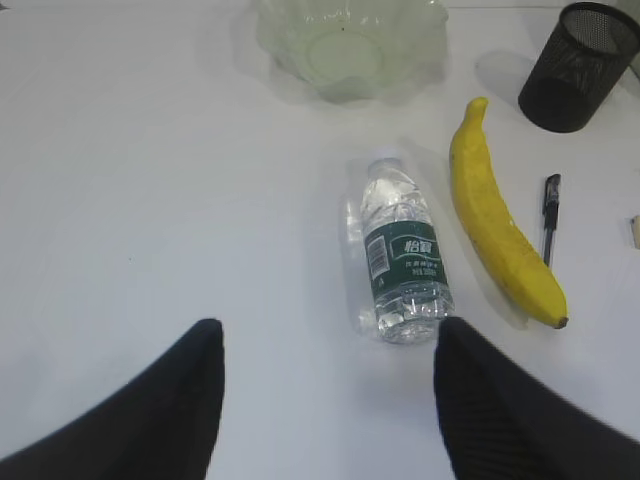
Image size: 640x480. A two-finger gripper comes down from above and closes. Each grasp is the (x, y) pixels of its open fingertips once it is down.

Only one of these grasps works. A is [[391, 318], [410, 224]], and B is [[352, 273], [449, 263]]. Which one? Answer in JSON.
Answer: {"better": "B", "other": "too_narrow"}

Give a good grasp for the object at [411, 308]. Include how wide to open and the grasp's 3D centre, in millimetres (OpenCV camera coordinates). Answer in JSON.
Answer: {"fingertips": [[350, 238], [438, 234]], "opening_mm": 76, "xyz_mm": [63, 11, 417]}

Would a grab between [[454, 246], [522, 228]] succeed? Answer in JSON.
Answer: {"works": true}

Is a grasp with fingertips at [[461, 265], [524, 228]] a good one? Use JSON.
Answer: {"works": true}

